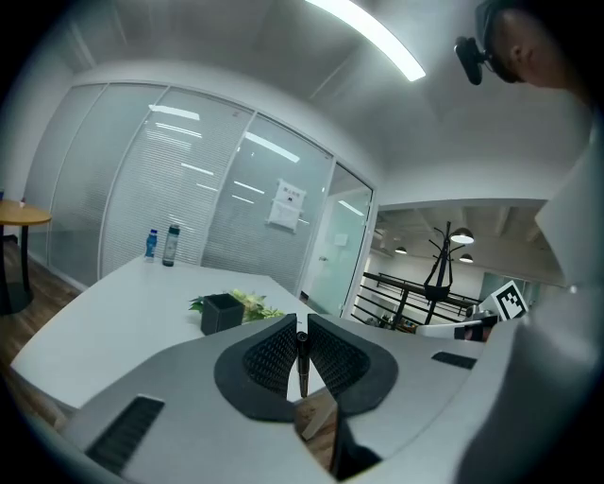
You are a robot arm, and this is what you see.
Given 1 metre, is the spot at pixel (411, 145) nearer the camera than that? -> No
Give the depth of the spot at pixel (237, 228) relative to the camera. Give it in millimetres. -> Roughly 1301 millimetres
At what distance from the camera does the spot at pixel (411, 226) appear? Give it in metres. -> Roughly 4.036 metres
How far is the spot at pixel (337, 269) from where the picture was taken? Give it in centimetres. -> Roughly 236.1 centimetres
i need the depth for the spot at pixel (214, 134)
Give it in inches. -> Roughly 42.9 inches
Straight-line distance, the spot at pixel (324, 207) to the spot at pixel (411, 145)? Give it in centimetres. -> Roughly 209.6 centimetres
